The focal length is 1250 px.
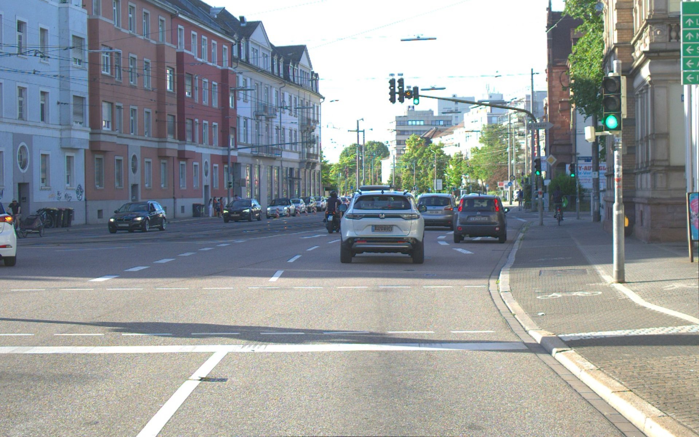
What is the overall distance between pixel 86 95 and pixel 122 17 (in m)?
9.40

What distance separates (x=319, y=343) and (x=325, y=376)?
2248 millimetres

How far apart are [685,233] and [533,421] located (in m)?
25.7

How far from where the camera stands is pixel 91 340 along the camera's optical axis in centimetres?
1243

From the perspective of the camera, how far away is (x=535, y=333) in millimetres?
13632

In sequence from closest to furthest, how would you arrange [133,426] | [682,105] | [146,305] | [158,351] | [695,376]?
[133,426], [695,376], [158,351], [146,305], [682,105]

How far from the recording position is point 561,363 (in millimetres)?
11206

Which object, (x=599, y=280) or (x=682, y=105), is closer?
(x=599, y=280)

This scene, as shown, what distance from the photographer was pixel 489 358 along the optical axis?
11483 mm

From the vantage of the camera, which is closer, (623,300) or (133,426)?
(133,426)

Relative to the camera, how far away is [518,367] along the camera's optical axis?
10949mm

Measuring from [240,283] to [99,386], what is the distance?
10.2 meters

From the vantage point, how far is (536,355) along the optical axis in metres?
11.7

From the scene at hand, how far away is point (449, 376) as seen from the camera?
10391 millimetres

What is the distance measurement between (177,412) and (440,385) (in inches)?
94.2

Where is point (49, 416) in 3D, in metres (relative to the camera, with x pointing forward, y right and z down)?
(8.30, -1.98, 1.34)

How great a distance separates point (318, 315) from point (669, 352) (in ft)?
16.7

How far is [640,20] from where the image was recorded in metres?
38.4

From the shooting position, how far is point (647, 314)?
14.6 metres

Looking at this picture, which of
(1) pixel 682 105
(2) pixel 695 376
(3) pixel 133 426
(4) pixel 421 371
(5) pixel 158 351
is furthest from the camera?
(1) pixel 682 105

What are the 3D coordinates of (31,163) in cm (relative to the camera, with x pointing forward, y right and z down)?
(6415, -1621, -257)

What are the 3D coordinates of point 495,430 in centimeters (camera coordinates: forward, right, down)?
(810, 96, 139)

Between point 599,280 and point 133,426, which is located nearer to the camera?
point 133,426
